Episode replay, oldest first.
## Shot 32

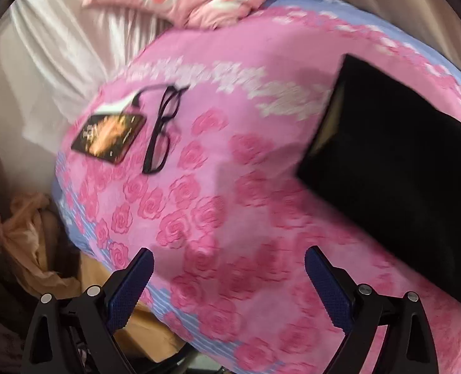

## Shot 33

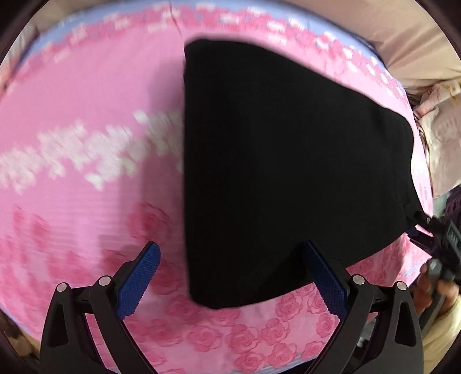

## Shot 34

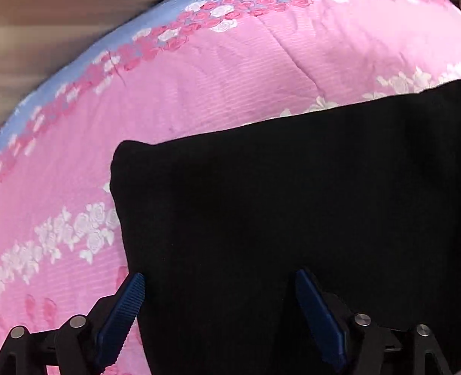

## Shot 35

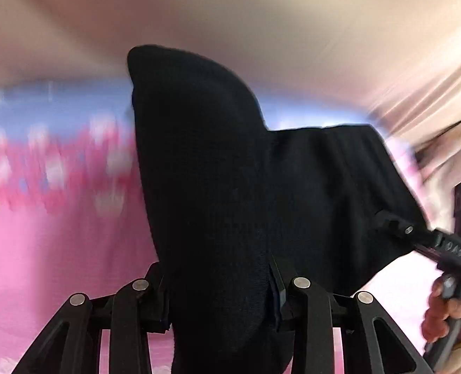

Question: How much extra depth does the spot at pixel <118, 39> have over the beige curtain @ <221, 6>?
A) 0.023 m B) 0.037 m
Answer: B

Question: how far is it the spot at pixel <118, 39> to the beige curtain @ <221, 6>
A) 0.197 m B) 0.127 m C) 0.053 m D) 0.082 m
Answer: B

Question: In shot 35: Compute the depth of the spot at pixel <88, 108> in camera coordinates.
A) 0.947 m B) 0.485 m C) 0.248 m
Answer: C

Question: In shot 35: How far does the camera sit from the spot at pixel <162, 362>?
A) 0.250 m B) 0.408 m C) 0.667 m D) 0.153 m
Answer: D

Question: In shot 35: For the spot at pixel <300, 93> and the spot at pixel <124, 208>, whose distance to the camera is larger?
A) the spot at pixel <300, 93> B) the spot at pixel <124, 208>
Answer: A

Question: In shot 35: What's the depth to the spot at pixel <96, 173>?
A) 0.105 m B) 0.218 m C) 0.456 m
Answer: B

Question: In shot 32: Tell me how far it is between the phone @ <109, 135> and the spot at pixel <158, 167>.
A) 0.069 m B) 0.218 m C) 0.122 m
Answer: C

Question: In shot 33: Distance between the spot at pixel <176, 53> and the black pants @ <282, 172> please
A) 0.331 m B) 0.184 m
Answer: B

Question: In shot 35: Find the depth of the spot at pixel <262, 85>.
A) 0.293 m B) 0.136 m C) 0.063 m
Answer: A

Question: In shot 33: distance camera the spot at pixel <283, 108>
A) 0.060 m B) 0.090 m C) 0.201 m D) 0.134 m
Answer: D

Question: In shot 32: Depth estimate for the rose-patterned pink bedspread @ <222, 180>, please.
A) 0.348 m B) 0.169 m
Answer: B

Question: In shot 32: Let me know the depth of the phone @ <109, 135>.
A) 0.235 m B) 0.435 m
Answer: A

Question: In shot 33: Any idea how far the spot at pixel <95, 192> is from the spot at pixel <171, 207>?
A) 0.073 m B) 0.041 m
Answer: A

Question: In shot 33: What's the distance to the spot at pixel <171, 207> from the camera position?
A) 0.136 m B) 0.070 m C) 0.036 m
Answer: A

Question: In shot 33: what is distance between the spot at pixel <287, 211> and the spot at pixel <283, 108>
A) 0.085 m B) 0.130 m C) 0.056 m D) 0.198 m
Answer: A

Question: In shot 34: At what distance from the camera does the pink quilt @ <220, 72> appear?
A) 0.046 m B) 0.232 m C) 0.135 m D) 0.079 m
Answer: B

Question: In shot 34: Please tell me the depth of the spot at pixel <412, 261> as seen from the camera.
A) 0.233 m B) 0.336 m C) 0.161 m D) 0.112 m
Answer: D

